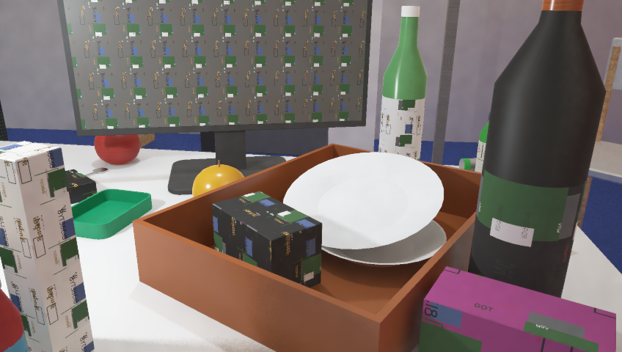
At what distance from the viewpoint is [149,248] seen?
0.511 meters

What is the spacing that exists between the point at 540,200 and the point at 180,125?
2.000 feet

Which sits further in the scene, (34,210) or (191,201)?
(191,201)

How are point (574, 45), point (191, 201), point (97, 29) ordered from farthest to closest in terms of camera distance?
1. point (97, 29)
2. point (191, 201)
3. point (574, 45)

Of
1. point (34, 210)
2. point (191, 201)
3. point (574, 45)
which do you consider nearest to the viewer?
point (34, 210)

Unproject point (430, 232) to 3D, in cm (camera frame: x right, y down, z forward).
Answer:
(15.6, 7.5, 62.7)

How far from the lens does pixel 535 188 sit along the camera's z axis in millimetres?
403

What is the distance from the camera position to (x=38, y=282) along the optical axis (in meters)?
0.371

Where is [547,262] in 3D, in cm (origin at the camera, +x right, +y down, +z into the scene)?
(21.0, 7.7, 42.4)

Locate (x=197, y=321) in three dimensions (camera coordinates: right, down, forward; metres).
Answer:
(-0.113, 0.145, 0.474)

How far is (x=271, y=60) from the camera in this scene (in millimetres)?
826

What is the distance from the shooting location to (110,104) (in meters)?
0.797

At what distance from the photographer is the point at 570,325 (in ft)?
1.151

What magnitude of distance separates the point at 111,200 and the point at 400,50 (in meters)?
0.535

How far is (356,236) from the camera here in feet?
1.945

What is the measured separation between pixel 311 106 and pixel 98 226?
41.5cm

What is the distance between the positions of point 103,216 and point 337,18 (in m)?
0.498

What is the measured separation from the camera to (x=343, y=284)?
53.7 centimetres

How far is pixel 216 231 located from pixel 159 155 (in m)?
0.490

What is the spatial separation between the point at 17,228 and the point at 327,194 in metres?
0.406

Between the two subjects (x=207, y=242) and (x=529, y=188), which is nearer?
(x=529, y=188)

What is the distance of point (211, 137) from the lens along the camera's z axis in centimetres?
209.3

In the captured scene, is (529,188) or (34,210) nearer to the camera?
(34,210)
